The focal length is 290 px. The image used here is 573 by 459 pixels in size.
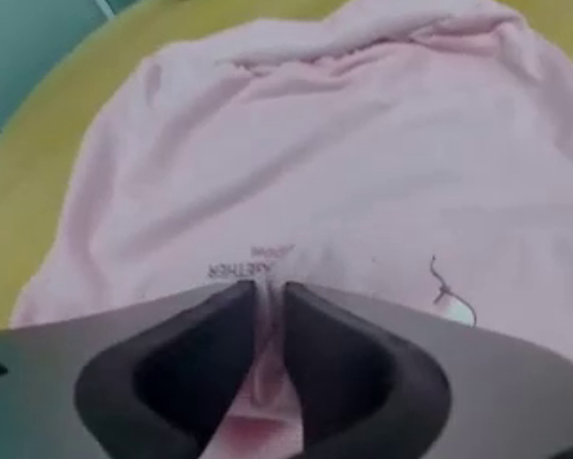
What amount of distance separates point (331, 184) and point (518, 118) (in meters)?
0.13

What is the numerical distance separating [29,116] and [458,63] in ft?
1.60

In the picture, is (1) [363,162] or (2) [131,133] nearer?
(1) [363,162]

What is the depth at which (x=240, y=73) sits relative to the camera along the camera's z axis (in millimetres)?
192

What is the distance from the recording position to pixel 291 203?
162mm

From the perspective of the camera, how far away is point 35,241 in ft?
0.65

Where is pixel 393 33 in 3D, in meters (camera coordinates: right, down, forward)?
(0.081, -0.137, 0.167)

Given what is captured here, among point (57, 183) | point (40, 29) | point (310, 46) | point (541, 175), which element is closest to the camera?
point (541, 175)

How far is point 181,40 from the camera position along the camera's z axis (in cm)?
25.9

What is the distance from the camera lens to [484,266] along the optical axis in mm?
128

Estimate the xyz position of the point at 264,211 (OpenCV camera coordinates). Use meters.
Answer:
(-0.012, -0.010, 0.165)

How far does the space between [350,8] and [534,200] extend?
0.586ft

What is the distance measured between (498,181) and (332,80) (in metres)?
0.12

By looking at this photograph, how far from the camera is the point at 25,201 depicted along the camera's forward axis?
0.22 metres

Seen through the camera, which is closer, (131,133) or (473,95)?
(473,95)

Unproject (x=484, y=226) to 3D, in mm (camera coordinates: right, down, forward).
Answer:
(101, 4, 134)

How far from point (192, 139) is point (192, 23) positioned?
0.20 meters

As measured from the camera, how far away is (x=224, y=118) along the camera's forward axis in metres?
0.19

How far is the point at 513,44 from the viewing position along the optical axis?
14.3 cm

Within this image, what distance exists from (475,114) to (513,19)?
0.300 feet

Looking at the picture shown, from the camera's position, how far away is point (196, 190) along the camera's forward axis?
0.18 metres

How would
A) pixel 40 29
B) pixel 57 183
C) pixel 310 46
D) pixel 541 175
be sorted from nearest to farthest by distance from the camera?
pixel 541 175 < pixel 310 46 < pixel 57 183 < pixel 40 29
